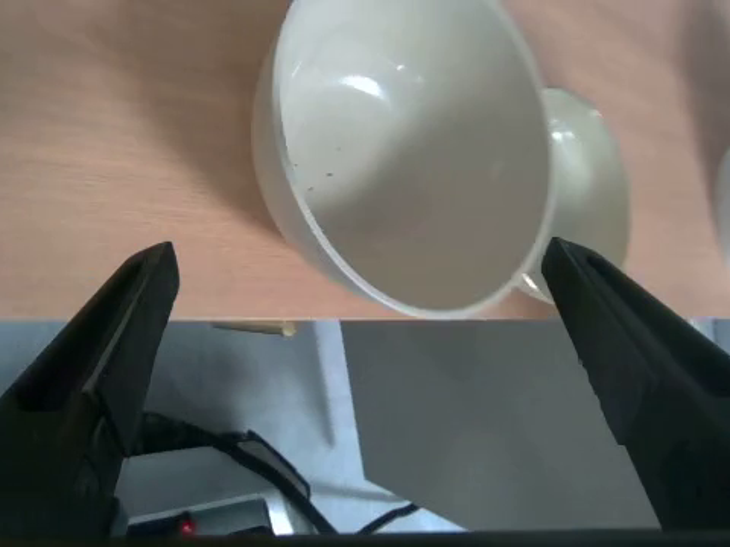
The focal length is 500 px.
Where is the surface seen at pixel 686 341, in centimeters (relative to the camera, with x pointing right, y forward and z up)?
(5.8, 9.3, -1.2)

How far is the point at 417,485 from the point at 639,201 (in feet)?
2.196

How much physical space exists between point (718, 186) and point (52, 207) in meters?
0.570

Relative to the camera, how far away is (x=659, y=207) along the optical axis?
428 millimetres

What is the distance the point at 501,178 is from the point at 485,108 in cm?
3.3

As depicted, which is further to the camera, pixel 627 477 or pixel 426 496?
pixel 426 496

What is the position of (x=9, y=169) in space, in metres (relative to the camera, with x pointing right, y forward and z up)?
(-0.116, 0.153, 0.034)

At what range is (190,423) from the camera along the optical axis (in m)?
0.914

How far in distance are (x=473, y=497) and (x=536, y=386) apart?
9.47 inches

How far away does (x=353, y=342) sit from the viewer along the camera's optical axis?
1.010 m

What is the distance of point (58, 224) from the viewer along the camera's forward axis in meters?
0.160

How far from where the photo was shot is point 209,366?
37.44 inches

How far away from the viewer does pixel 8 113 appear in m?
0.154

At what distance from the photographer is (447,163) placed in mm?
246

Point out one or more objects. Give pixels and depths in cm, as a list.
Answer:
- bowl (403, 152): 24.6 cm

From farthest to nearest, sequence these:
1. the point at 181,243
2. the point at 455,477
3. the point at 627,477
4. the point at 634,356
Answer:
the point at 455,477
the point at 627,477
the point at 181,243
the point at 634,356

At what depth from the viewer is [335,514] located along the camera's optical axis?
112.3 cm

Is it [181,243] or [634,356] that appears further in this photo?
[181,243]
